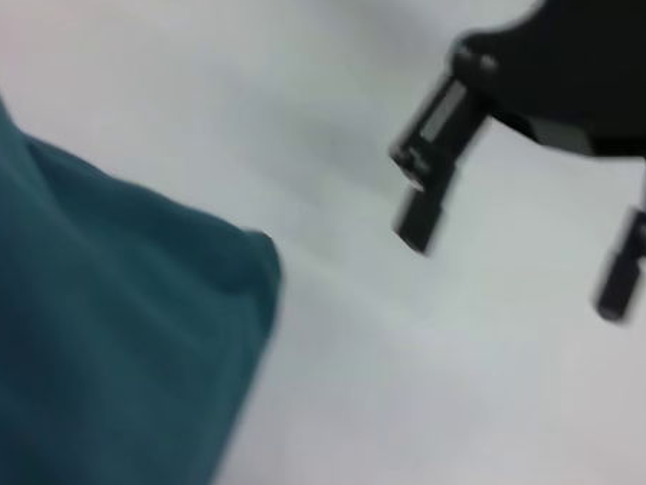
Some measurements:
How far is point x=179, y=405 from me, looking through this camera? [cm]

25.2 cm

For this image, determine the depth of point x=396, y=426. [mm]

343 mm

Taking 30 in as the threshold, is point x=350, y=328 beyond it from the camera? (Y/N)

N

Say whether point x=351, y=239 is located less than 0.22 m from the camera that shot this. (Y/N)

N

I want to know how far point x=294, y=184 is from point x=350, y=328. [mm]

77 mm

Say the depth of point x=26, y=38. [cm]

38.1 cm

